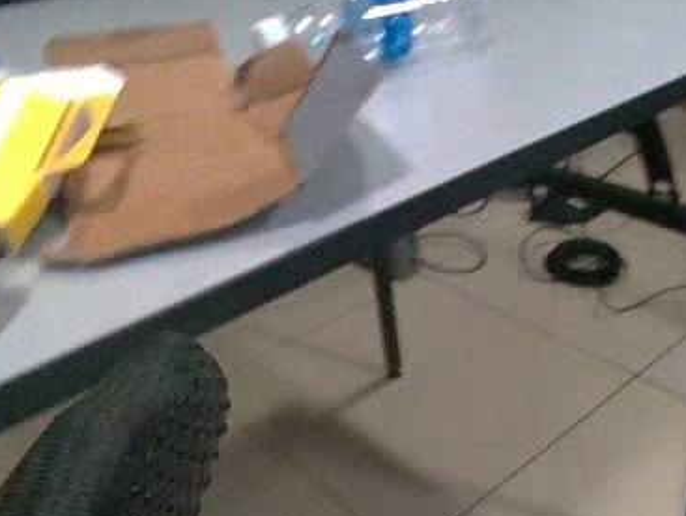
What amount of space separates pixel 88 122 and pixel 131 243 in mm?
69

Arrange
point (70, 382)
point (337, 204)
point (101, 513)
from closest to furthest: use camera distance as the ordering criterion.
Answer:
point (101, 513) < point (70, 382) < point (337, 204)

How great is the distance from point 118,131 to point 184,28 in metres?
0.13

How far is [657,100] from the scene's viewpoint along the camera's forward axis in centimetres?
41.5

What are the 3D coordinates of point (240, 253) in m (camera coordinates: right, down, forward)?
(-0.038, -0.001, 0.289)

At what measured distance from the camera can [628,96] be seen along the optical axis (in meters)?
0.40

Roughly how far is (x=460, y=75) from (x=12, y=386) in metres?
0.32

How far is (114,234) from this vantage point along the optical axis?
0.30 metres

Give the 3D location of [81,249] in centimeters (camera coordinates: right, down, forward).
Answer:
(-9.9, -0.3, 29.8)

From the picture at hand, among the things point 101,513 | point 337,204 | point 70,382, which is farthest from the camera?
point 337,204

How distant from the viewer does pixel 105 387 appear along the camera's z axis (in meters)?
0.08

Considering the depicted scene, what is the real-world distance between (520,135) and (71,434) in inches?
12.68

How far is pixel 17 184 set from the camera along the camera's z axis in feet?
0.99

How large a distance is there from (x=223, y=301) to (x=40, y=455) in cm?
20.6

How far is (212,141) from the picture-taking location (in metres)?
0.38

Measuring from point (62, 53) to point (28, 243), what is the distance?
0.613 ft

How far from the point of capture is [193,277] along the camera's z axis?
277 millimetres

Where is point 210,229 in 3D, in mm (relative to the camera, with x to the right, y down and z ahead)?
(-50, -10, 293)

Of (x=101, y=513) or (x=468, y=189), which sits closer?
(x=101, y=513)

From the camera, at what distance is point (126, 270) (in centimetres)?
28.6

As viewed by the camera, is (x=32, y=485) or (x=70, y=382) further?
(x=70, y=382)

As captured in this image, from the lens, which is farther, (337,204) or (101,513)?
(337,204)

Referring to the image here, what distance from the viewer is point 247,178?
1.086 ft
